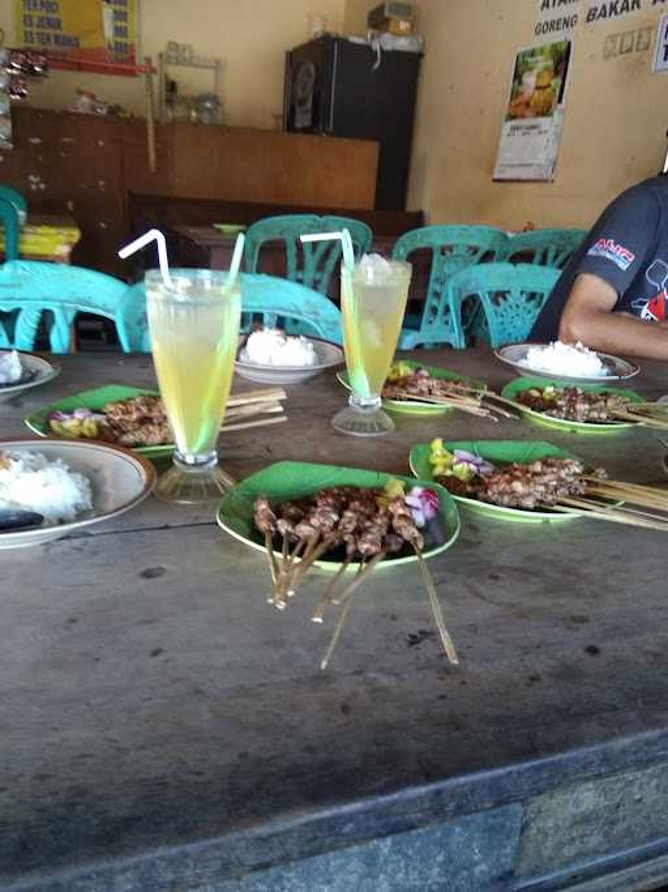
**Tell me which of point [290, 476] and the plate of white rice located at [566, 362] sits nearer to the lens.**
point [290, 476]

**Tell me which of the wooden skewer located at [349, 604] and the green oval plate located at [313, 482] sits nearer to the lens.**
the wooden skewer

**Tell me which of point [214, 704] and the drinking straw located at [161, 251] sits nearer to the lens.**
point [214, 704]

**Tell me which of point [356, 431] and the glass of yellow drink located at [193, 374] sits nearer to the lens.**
the glass of yellow drink located at [193, 374]

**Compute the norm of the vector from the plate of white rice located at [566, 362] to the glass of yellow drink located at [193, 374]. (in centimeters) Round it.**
64 centimeters

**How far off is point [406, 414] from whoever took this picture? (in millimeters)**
1256 millimeters

